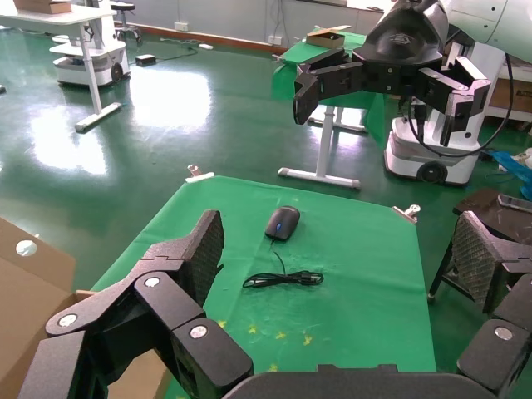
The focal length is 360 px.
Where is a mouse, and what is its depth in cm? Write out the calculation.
Position in the image: (283, 224)
Edges: (270, 217), (295, 228)
Size in the image = sqrt((295 - 270)^2 + (228 - 217)^2) = 27 px
Actual size ≈ 6.0 cm
Depth = focal length * actual size / size in the image = 360 * 6.0 / 27 = 80.0 cm
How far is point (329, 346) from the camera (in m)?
0.568
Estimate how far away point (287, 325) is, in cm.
59.6
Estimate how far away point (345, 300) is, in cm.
64.7
